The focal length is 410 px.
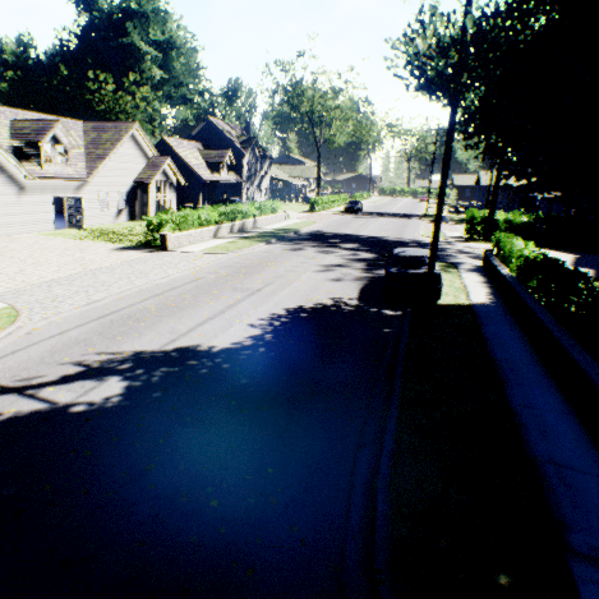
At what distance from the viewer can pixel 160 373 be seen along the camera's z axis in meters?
8.42

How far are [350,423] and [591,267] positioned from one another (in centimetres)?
2357

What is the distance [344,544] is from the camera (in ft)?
16.4

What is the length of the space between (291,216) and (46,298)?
113 ft

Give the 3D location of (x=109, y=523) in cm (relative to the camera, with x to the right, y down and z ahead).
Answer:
(-227, 264, 487)

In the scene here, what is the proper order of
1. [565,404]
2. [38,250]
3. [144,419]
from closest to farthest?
[144,419]
[565,404]
[38,250]

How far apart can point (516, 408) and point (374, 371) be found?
2729 millimetres

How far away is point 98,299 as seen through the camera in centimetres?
1263

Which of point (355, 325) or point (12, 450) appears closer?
point (12, 450)

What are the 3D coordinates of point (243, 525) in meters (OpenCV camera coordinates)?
(-0.69, 2.70, 5.08)

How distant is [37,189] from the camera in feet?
77.5

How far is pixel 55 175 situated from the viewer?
80.4ft

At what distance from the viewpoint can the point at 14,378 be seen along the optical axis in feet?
25.4

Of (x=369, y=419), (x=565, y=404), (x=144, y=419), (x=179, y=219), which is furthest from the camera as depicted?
(x=179, y=219)

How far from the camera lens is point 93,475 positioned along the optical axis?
5.56m

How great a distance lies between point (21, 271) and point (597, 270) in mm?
28615

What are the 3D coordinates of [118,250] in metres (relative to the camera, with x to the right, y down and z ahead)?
(-9.43, -2.53, 20.36)

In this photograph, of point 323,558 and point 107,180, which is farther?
point 107,180

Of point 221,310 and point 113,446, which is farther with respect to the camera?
point 221,310

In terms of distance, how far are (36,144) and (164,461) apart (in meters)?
24.8

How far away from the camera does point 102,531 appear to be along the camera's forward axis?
475cm

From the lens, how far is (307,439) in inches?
269

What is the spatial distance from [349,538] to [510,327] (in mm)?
9790
